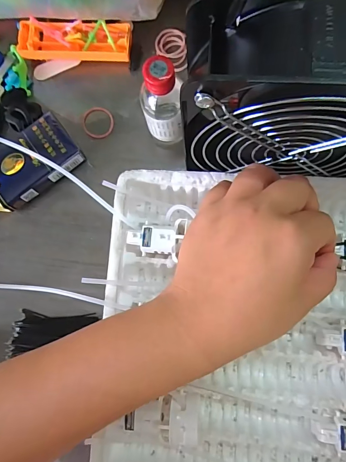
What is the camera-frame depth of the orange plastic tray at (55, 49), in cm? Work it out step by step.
Edges: (17, 39), (132, 42)
True size parallel to the image plane ≈ 11.4 cm
Apparent size = √((132 - 17)² + (42 - 39)²) = 115 px
Focal length ≈ 330 px
Distance = focal length × true size / apparent size = 330 × 11.4 / 115 = 32.7 cm
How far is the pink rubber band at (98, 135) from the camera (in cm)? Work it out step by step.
Edges: (98, 107), (98, 139)
True size parallel to the image plane ≈ 3.2 cm
Apparent size = 139 - 107 = 32 px
Distance = focal length × true size / apparent size = 330 × 3.2 / 32 = 33.0 cm
